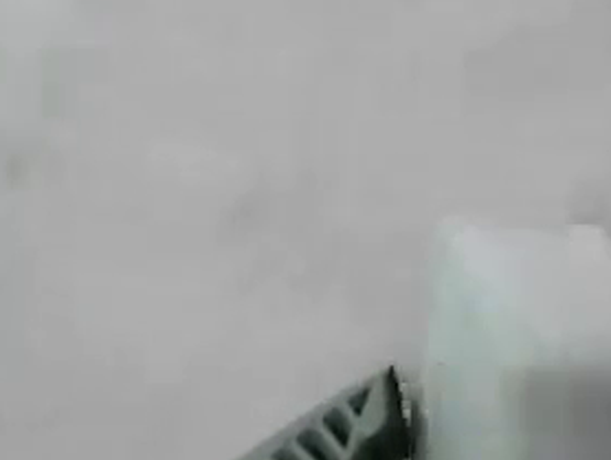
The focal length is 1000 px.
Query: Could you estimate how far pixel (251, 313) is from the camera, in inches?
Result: Roughly 4.6 in.
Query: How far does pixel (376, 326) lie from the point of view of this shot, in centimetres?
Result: Roughly 11.8 cm.
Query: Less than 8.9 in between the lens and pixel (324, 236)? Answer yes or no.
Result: Yes.
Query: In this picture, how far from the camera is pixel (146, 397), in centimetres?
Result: Roughly 12.5 cm.
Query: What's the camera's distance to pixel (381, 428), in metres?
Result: Roughly 0.116 m.
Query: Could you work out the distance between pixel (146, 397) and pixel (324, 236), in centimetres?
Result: Roughly 3.2 cm.
